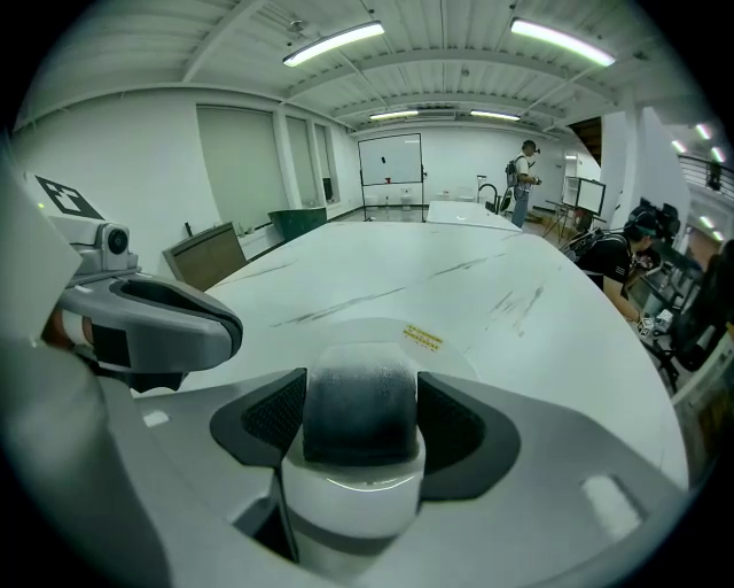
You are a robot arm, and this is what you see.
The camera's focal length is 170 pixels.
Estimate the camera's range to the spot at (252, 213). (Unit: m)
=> 2.502 metres.
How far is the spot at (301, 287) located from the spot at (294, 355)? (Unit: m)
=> ~0.124 metres
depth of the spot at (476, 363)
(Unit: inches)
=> The spot at (476, 363) sits about 4.9 inches away.
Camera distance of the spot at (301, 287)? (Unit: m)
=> That's 0.253 metres.
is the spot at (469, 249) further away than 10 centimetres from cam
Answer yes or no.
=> yes
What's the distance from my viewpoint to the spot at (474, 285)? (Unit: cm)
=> Looks like 21.4 centimetres.
